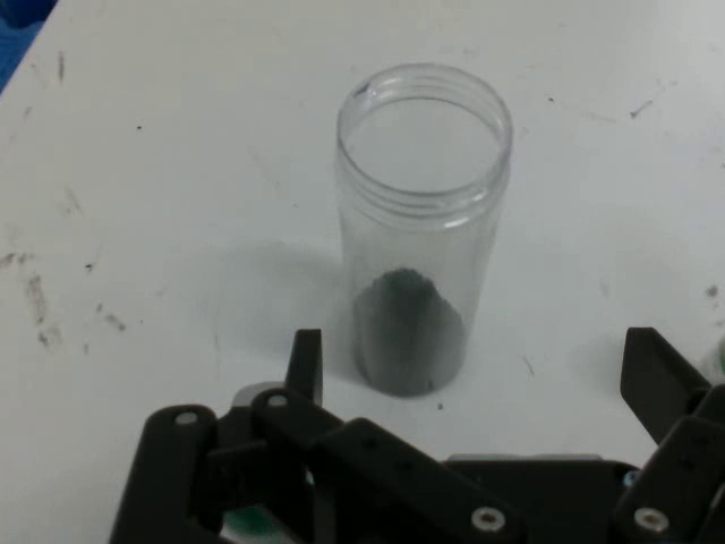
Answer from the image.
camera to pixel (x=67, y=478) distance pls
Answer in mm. Depth: 356 millimetres.
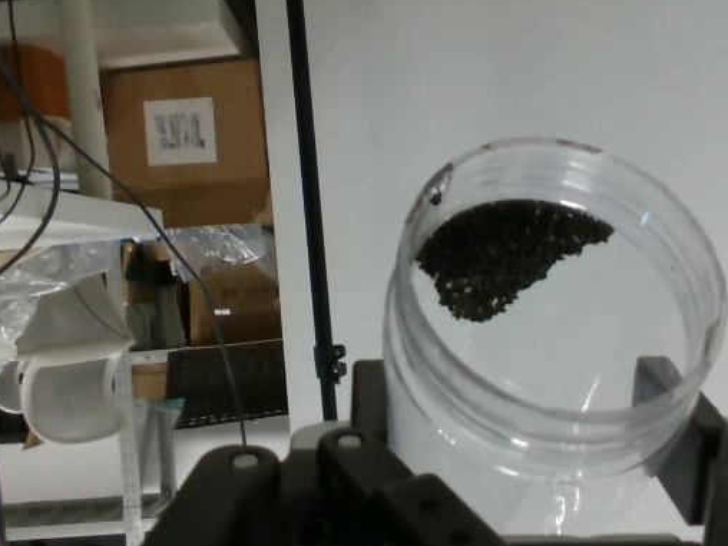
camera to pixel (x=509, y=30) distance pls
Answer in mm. Depth: 1082 millimetres.
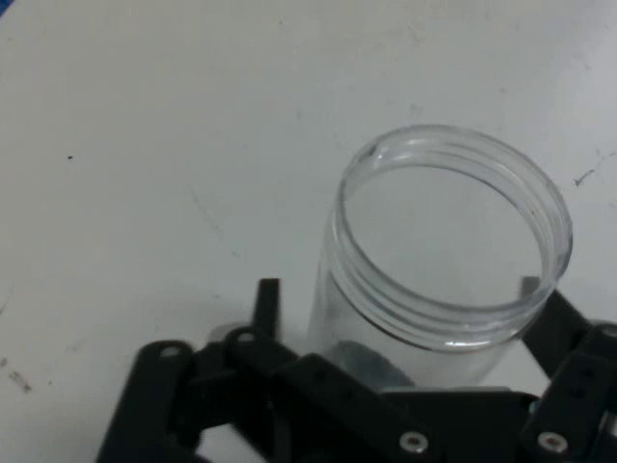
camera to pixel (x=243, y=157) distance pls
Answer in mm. Depth: 400 millimetres.
